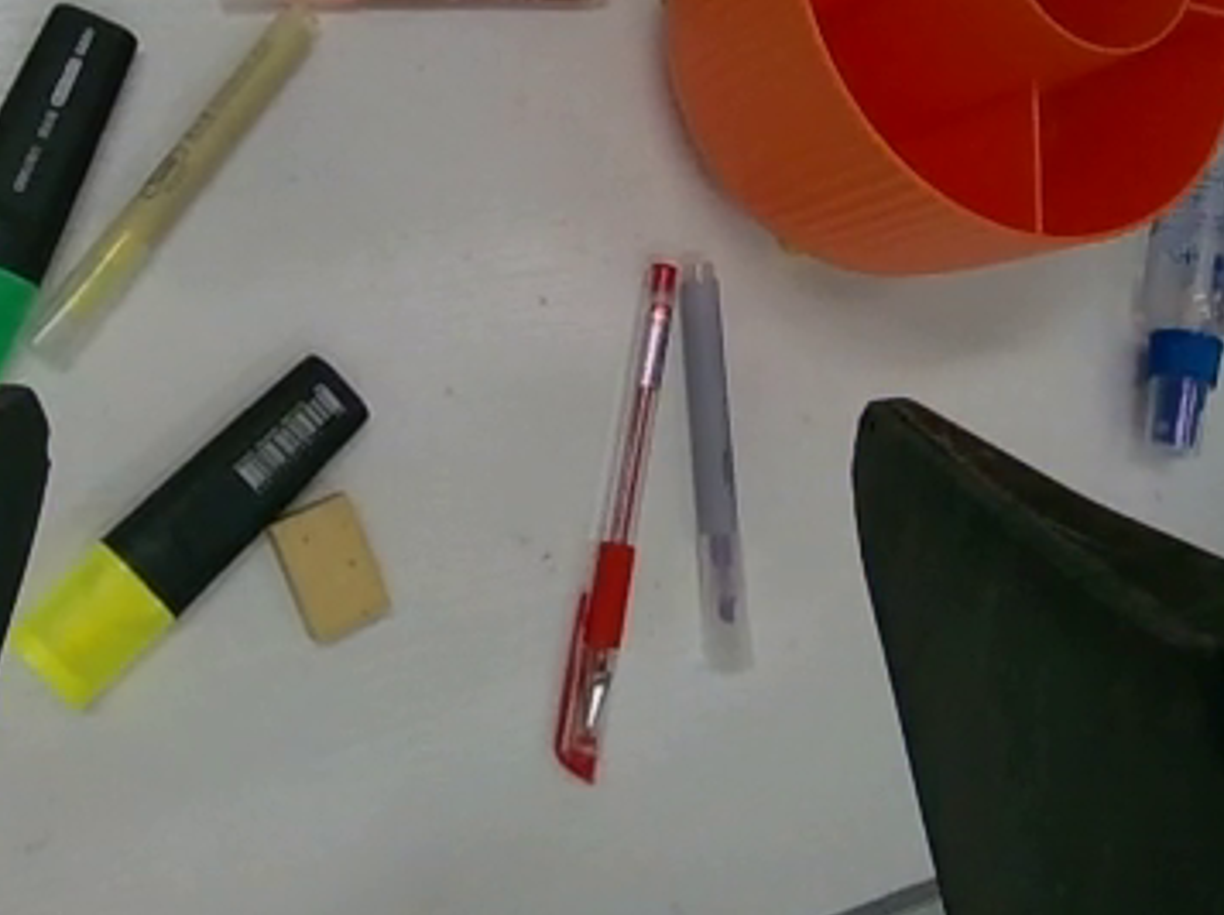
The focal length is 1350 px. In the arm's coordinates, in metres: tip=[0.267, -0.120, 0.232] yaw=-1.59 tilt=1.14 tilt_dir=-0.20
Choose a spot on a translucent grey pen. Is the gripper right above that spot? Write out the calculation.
Translucent grey pen: at (697, 296)
Where the gripper would land: (177, 496)
Error right in the image ≈ 0.151 m
Error up in the image ≈ 0.063 m
Image right, in the arm's axes = (cos(yaw), sin(yaw)) = (cos(-1.59), sin(-1.59)) = (-0.019, -1.000)
Image up, in the arm's axes = (-sin(yaw), cos(yaw)) = (1.000, -0.019)
Move = error right × image right + error up × image up = 0.151 × (-0.019, -1.000) + 0.063 × (1.000, -0.019) = (0.060, -0.152) m
Goal = tip + move = (0.267, -0.120) + (0.060, -0.152) = (0.327, -0.272) m
Length of the move = √(0.060² + (-0.152)²) = 0.163 m
Lined up (within 0.02 m)? 0.163 ≥ 0.02, so no
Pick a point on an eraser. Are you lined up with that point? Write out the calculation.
Eraser: at (324, 553)
Where the gripper would land: (177, 496)
Error right in the image ≈ 0.038 m
Error up in the image ≈ -0.013 m
Image right, in the arm's axes = (cos(yaw), sin(yaw)) = (cos(-1.59), sin(-1.59)) = (-0.019, -1.000)
Image up, in the arm's axes = (-sin(yaw), cos(yaw)) = (1.000, -0.019)
Move = error right × image right + error up × image up = 0.038 × (-0.019, -1.000) + (-0.013) × (1.000, -0.019) = (-0.014, -0.038) m
Goal = tip + move = (0.267, -0.120) + (-0.014, -0.038) = (0.253, -0.158) m
Length of the move = √((-0.014)² + (-0.038)²) = 0.040 m
Lined up (within 0.02 m)? 0.040 ≥ 0.02, so no
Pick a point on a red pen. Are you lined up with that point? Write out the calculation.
Red pen: at (598, 628)
Where the gripper would land: (177, 496)
Error right in the image ≈ 0.119 m
Error up in the image ≈ -0.034 m
Image right, in the arm's axes = (cos(yaw), sin(yaw)) = (cos(-1.59), sin(-1.59)) = (-0.019, -1.000)
Image up, in the arm's axes = (-sin(yaw), cos(yaw)) = (1.000, -0.019)
Move = error right × image right + error up × image up = 0.119 × (-0.019, -1.000) + (-0.034) × (1.000, -0.019) = (-0.036, -0.118) m
Goal = tip + move = (0.267, -0.120) + (-0.036, -0.118) = (0.231, -0.238) m
Length of the move = √((-0.036)² + (-0.118)²) = 0.123 m
Lined up (within 0.02 m)? 0.123 ≥ 0.02, so no
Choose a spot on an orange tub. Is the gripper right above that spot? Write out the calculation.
Orange tub: at (910, 104)
Where the gripper would land: (177, 496)
Error right in the image ≈ 0.191 m
Error up in the image ≈ 0.112 m
Image right, in the arm's axes = (cos(yaw), sin(yaw)) = (cos(-1.59), sin(-1.59)) = (-0.019, -1.000)
Image up, in the arm's axes = (-sin(yaw), cos(yaw)) = (1.000, -0.019)
Move = error right × image right + error up × image up = 0.191 × (-0.019, -1.000) + 0.112 × (1.000, -0.019) = (0.108, -0.193) m
Goal = tip + move = (0.267, -0.120) + (0.108, -0.193) = (0.375, -0.313) m
Length of the move = √(0.108² + (-0.193)²) = 0.221 m
Lined up (within 0.02 m)? 0.221 ≥ 0.02, so no
